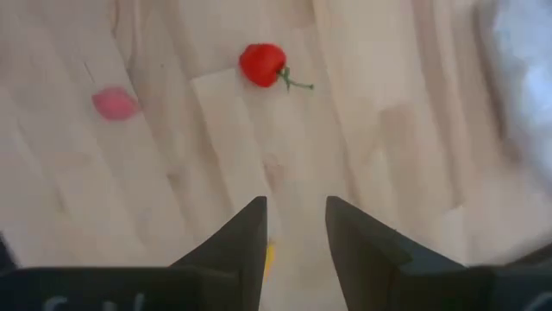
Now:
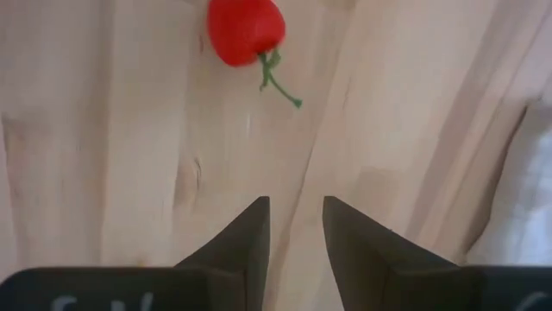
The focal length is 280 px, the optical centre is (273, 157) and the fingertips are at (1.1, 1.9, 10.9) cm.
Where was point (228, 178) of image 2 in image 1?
[295, 156]
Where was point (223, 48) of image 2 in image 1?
[257, 79]
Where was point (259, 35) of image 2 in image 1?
[272, 63]
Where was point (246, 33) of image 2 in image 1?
[266, 64]
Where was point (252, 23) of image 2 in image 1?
[265, 59]
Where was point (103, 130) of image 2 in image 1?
[214, 157]
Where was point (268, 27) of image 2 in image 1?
[275, 57]
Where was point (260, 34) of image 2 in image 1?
[272, 62]
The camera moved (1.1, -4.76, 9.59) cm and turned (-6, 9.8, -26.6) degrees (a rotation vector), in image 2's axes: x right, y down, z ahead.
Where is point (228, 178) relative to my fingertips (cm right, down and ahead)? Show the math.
In image 1: (295, 156)
Lens distortion: small
Corrected for the turn = (295, 156) rotated by (6, -9.8, 26.6) degrees = (254, 127)
Parallax in y = 127 - 178 = -51 px
Pixels from centre = 127 - 157 = -30 px
Depth = (focal length · move down - pixels from centre · move ahead) / parallax = (280 · (-4.76) - (-30) · 9.59) / (-51) = (-1332.8 - (-287.7)) / (-51) = -1045.1 / (-51) = 20.5 cm
Right of the camera = (x - centre x) · depth / focal length = (228 - 273) · 20.5 / 280 = -3.3 cm
Down from the camera = (y - centre y) · depth / focal length = (178 - 157) · 20.5 / 280 = 1.5 cm
Offset = (right, down, depth) - fingertips = (-3.3, 1.5, 20.5) - (1.1, 1.9, 10.9) = (-4.4, -0.4, 9.6) cm
If I closed now, would that point be between the fingertips? no
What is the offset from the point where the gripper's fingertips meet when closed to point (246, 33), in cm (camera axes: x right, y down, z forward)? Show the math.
In image 1: (266, 64)
Lens distortion: small
Corrected for the turn = (266, 64) rotated by (6, -9.8, 26.6) degrees = (270, 26)
Parallax in x = 270 - 246 = 24 px
Pixels from centre = 270 - 273 = -3 px
Depth = (focal length · move right - pixels from centre · move ahead) / parallax = (280 · 1.1 - (-3) · 9.59) / 24 = (308 - (-28.77)) / 24 = 336.77 / 24 = 14.0 cm
Right of the camera = (x - centre x) · depth / focal length = (246 - 273) · 14.0 / 280 = -1.4 cm
Down from the camera = (y - centre y) · depth / focal length = (33 - 157) · 14.0 / 280 = -6.2 cm
Offset = (right, down, depth) - fingertips = (-1.4, -6.2, 14.0) - (1.1, 1.9, 10.9) = (-2.5, -8.1, 3.1) cm
If I closed now, would that point be between the fingertips? no
